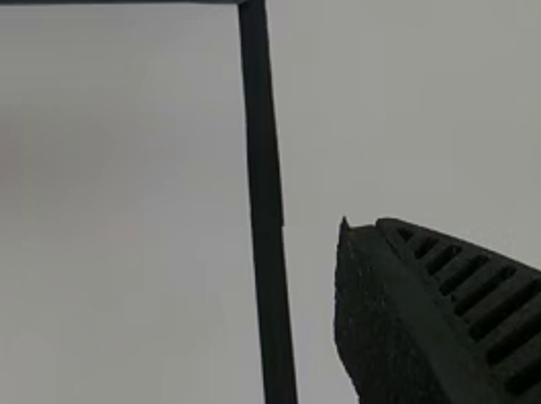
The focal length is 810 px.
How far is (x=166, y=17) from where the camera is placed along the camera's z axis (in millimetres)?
525

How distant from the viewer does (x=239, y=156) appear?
0.492 m

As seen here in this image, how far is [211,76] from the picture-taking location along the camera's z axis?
1.681ft

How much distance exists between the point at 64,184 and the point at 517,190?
0.276 metres

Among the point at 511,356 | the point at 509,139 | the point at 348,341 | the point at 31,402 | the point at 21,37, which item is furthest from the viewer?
the point at 509,139

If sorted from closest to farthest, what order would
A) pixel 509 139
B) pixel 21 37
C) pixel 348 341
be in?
pixel 348 341 < pixel 21 37 < pixel 509 139

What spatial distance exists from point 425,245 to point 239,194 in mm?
372

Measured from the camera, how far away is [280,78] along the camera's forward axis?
1.713 ft

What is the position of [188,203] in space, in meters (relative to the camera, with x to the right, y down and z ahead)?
(-0.049, 0.001, 0.472)

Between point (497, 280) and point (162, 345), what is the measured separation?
34.9 cm

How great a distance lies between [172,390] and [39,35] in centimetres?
24.0

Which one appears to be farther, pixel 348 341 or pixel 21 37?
pixel 21 37

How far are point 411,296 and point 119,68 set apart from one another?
1.405 feet

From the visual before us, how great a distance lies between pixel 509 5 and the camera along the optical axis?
1.922 feet

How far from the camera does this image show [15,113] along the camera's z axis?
1.551 ft

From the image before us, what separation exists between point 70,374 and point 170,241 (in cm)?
9.5

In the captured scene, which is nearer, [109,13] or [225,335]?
[225,335]

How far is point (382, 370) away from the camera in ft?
0.335

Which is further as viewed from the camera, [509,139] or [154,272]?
[509,139]

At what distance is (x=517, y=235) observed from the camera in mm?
509

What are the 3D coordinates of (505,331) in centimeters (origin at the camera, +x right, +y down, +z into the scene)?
(2.5, 1.4, 9.3)

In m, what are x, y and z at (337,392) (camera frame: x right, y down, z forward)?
(0.034, 0.102, 0.444)

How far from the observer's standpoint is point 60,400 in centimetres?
40.9
